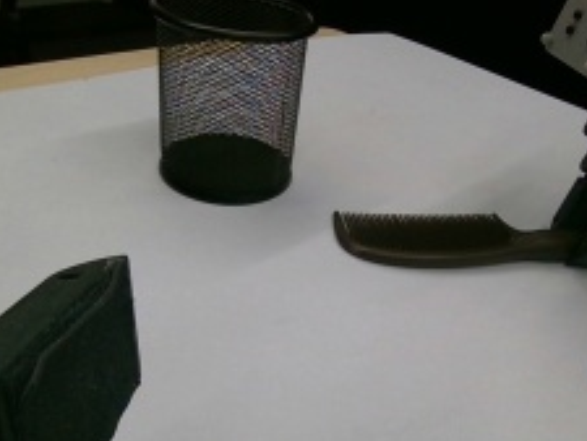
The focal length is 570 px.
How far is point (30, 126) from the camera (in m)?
0.375
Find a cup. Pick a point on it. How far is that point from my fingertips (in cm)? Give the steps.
Where the fingertips would meet: pixel (381, 296), depth ≈ 11.2 cm
Cup: pixel (236, 32), depth ≈ 27.2 cm
Ahead = object depth - fingertip depth = 27.2 - 11.2 = 16.0 cm
Right of the fingertips ≈ -5.6 cm
Down from the fingertips ≈ -12.4 cm
Straight-line distance = √(ahead² + right² + down²) = √(16.0² + (-5.6)² + (-12.4)²) = 21.0 cm
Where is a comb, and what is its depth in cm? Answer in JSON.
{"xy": [460, 241], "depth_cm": 32.9}
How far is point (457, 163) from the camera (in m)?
0.433
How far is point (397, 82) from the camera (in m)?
0.560
